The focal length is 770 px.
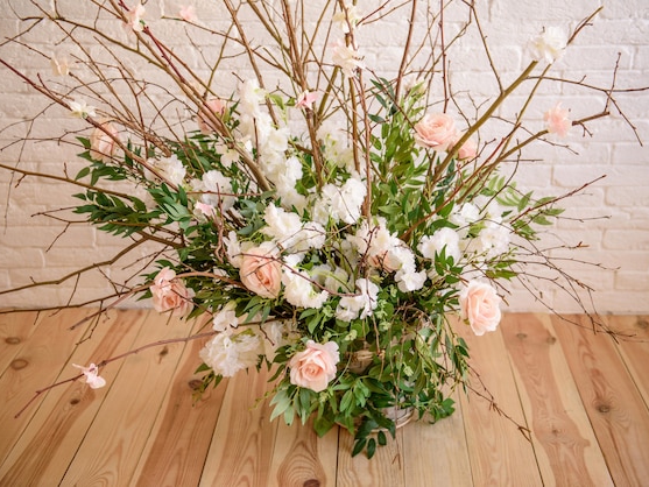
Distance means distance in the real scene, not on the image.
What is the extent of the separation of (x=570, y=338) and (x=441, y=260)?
86 cm

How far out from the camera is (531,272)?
81.3 inches

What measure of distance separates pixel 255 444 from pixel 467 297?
610 millimetres

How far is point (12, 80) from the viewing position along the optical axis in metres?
1.94

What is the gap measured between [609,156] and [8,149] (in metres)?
1.53

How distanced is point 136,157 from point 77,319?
3.29ft

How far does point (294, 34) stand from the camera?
1.24 metres

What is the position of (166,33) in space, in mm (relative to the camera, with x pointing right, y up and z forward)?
(-385, 511, 1879)

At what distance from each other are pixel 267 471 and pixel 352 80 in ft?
2.56

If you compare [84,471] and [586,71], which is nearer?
[84,471]

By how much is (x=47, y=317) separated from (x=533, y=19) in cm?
149

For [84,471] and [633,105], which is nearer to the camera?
[84,471]

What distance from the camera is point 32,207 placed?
2.08 meters

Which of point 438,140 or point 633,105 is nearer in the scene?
point 438,140

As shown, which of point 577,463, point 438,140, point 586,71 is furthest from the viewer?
point 586,71

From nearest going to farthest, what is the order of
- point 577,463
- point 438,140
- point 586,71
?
point 438,140 → point 577,463 → point 586,71

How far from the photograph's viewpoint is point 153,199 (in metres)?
1.38

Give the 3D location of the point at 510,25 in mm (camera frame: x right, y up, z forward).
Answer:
(441, 517, 1822)

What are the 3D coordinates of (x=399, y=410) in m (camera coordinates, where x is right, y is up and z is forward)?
(0.15, -0.34, 1.58)

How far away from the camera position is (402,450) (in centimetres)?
156

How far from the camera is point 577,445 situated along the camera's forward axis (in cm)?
155

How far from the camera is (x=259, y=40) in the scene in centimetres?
185

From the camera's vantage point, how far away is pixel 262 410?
170 centimetres
